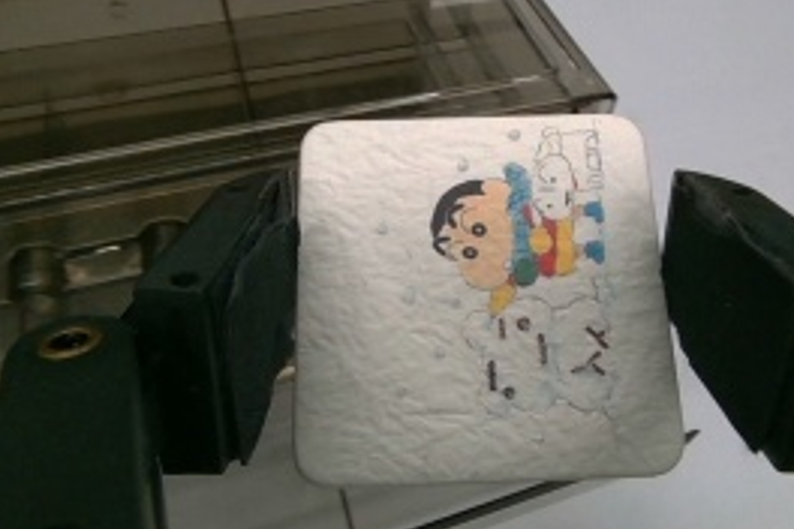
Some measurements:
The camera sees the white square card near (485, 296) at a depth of 0.093 metres.
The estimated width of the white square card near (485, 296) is 0.053 metres.
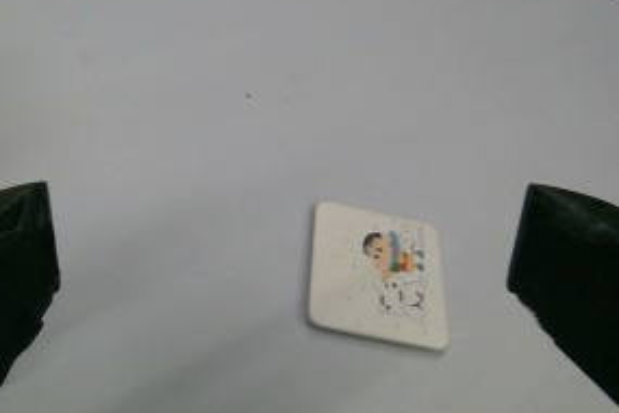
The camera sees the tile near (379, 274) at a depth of 0.192 metres.
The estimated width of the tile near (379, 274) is 0.057 metres.
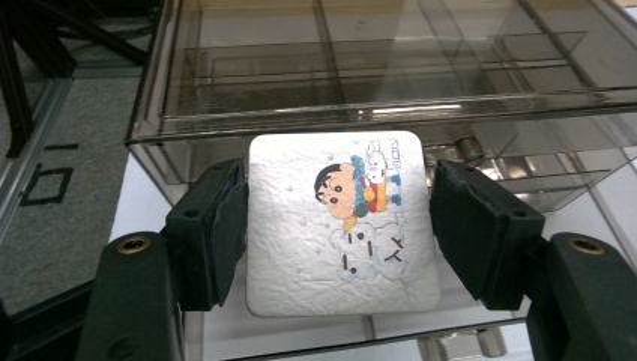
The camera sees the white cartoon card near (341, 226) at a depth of 0.094 metres.
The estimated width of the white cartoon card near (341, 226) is 0.053 metres.
